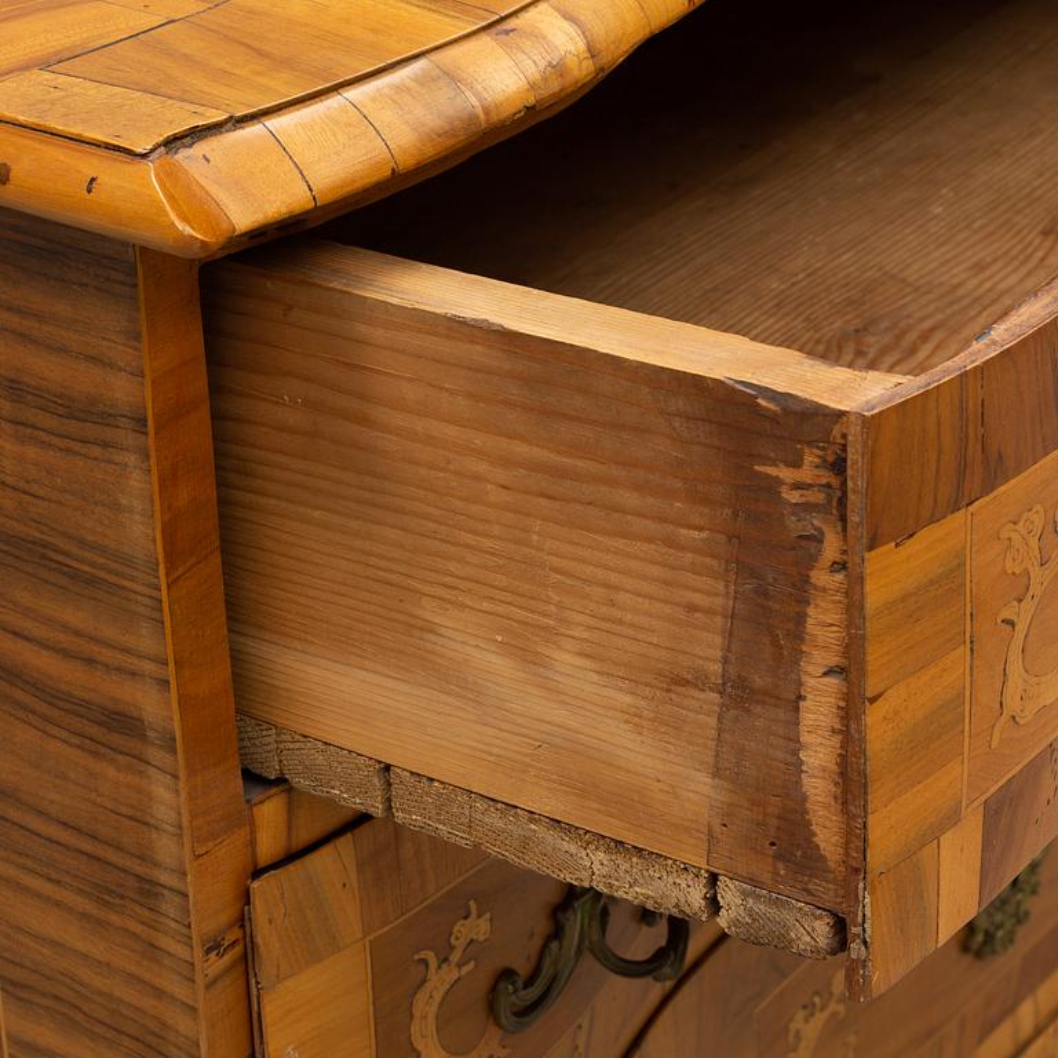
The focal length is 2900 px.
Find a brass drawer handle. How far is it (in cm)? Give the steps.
Location: (569, 952)
Edge pixels: (492, 996), (682, 919)
Apparent span = √((682 − 492)² + (996 − 919)²) = 205 px
Real span ≈ 8.5 cm
Distance = focal length × real span / apparent span = 2900 × 8.5 / 205 = 120.2 cm
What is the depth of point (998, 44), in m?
1.425
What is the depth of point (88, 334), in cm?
94.9
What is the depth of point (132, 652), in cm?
98.7
